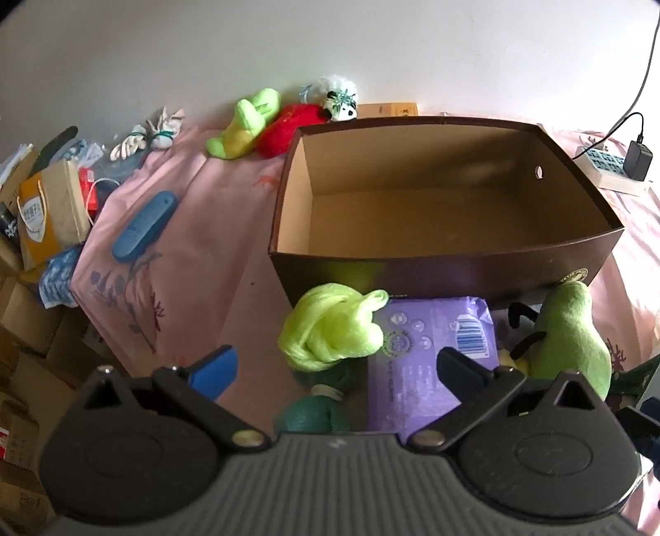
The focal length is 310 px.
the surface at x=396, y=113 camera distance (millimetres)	548
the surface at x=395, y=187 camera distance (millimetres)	410
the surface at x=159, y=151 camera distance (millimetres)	614
